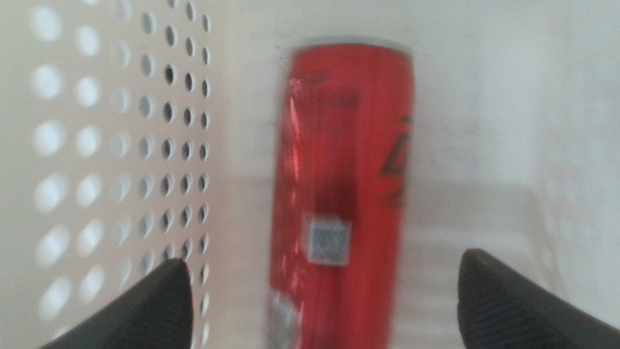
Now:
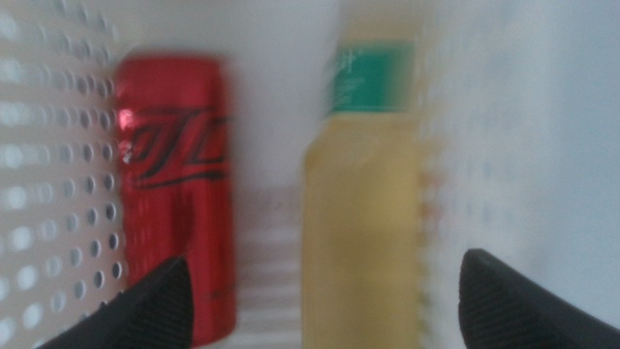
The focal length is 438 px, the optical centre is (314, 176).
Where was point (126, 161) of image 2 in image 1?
moved
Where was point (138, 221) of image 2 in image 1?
moved
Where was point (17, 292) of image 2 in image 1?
[69, 250]
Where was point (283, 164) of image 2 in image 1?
hidden
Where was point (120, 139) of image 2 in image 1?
moved
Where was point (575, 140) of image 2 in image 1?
out of view
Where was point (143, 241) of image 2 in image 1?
moved
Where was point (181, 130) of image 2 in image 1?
moved
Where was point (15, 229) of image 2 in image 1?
[79, 173]
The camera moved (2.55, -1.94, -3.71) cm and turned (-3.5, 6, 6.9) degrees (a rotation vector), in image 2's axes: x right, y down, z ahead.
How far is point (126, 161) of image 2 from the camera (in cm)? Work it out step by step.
Match in image 1: it moved, so can't triangulate
Depth ≈ 21.8 cm
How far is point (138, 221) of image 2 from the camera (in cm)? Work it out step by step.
Match in image 1: it moved, so can't triangulate
Depth ≈ 21.9 cm
